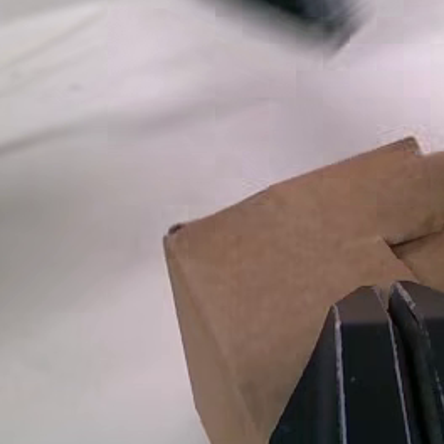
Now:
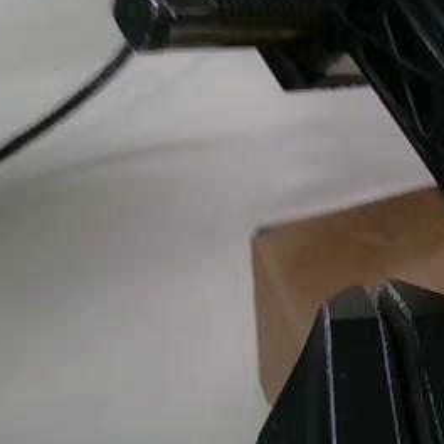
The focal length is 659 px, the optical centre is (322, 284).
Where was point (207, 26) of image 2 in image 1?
moved
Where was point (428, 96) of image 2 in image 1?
moved
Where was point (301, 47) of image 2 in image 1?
moved
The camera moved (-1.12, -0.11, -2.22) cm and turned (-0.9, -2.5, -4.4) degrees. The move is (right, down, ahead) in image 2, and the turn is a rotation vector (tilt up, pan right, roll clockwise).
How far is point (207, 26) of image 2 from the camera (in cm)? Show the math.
Same point in image 1: it moved, so can't triangulate
Depth ≈ 12.7 cm
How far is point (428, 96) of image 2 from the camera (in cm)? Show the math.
Same point in image 1: it moved, so can't triangulate
Depth ≈ 13.5 cm
